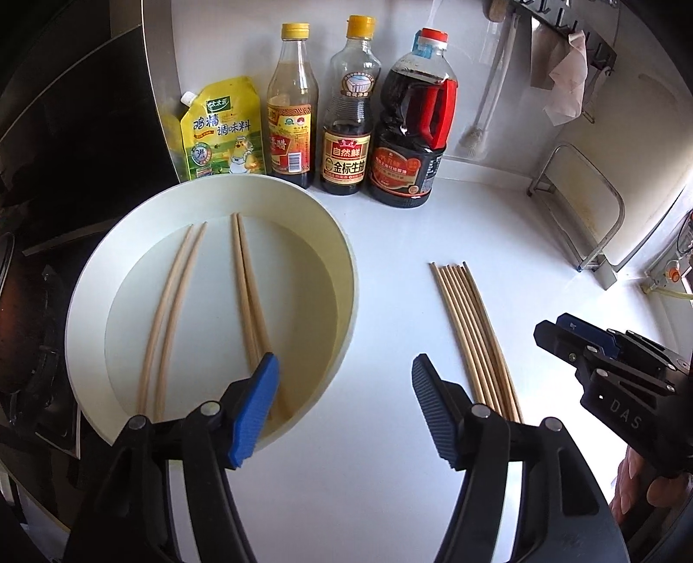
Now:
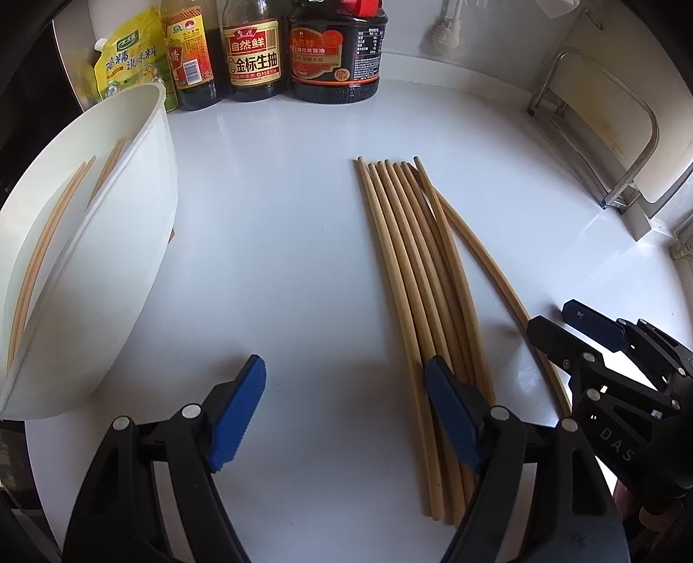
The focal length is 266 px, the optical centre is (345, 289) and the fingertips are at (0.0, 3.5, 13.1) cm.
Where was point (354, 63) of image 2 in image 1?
[423, 182]
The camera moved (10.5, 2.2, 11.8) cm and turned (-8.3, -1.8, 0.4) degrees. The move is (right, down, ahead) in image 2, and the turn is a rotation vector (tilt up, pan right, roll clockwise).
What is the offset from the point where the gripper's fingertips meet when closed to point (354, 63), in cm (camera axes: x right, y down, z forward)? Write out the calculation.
In image 1: (423, 182)
Lens distortion: too large to triangulate
Depth by eye ≈ 18.5 cm
Right of the camera ≈ 0.8 cm
Down from the camera ≈ -21.6 cm
Offset = (right, down, depth) − fingertips = (0.8, -21.6, 18.5) − (0.0, 3.5, 13.1) = (0.8, -25.1, 5.4) cm
Between the fingers? no
